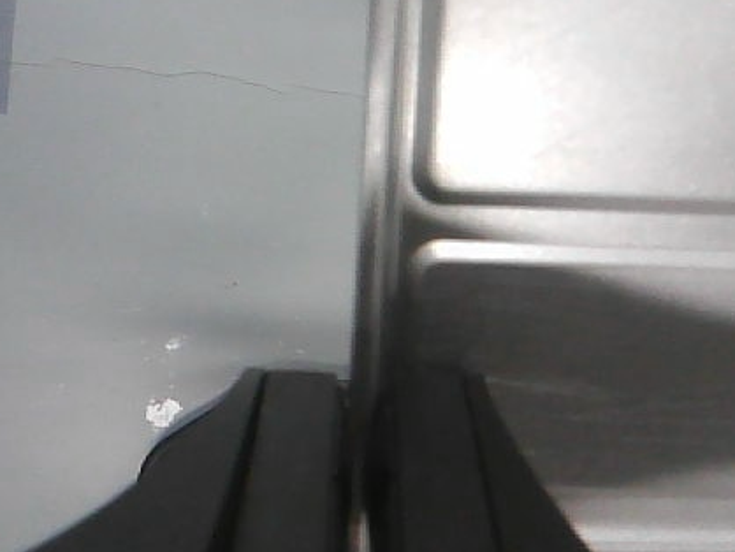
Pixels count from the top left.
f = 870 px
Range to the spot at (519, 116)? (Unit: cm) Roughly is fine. 14
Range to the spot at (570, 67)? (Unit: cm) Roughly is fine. 14
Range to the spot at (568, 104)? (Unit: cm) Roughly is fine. 14
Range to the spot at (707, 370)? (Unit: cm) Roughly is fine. 15
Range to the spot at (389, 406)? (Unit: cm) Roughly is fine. 10
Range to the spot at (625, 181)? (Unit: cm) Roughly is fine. 14
